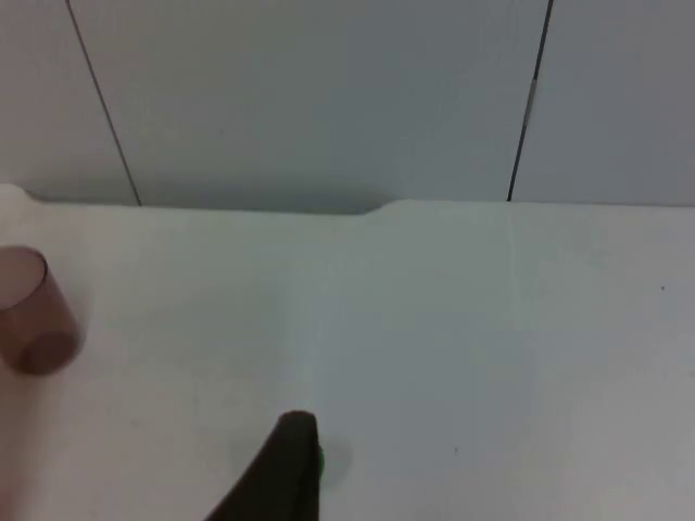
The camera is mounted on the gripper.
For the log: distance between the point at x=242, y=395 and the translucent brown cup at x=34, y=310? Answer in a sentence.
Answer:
The 3D distance between the point at x=242, y=395 and the translucent brown cup at x=34, y=310 comes to 17 cm.
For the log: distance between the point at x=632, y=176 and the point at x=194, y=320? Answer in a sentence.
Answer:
The 3D distance between the point at x=632, y=176 and the point at x=194, y=320 comes to 45 cm.
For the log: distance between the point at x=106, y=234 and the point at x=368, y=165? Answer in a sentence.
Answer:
The 3D distance between the point at x=106, y=234 and the point at x=368, y=165 comes to 28 cm.
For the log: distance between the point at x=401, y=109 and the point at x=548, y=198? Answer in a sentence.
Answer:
The 3D distance between the point at x=401, y=109 and the point at x=548, y=198 comes to 19 cm.
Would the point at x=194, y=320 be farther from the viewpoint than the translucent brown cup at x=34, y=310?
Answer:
yes
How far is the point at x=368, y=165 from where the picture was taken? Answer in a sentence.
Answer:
The point at x=368, y=165 lies at roughly 68 cm from the camera.
